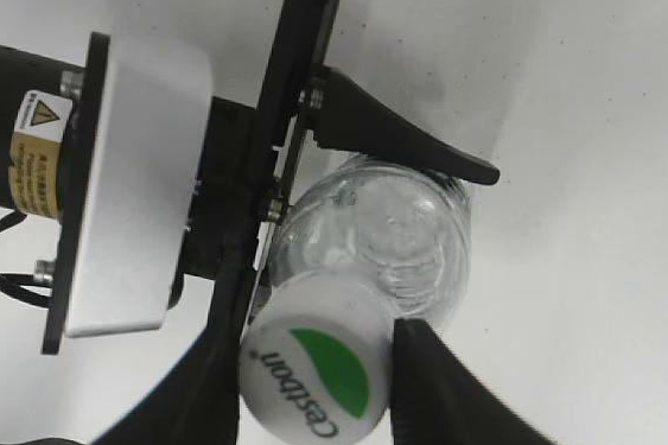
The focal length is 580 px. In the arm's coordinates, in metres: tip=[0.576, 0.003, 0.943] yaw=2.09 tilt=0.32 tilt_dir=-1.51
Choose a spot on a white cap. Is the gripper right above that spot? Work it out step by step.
White cap: at (315, 380)
Where the gripper would land: (318, 363)
Offset right in the image ≈ 0.001 m
Offset up in the image ≈ 0.000 m
Image right, in the arm's axes = (cos(yaw), sin(yaw)) = (cos(2.09), sin(2.09)) = (-0.496, 0.868)
Image up, in the arm's axes = (-sin(yaw), cos(yaw)) = (-0.868, -0.496)
Move = offset right * image right + offset up * image up = 0.001 * (-0.496, 0.868) + 0.000 * (-0.868, -0.496) = (0.000, 0.001) m
Target = tip + move = (0.576, 0.003) + (0.000, 0.001) = (0.576, 0.004) m
Distance to move = sqrt(0.000^2 + 0.001^2) = 0.001 m
Lined up (within 0.02 m)? 0.001 < 0.02, so yes
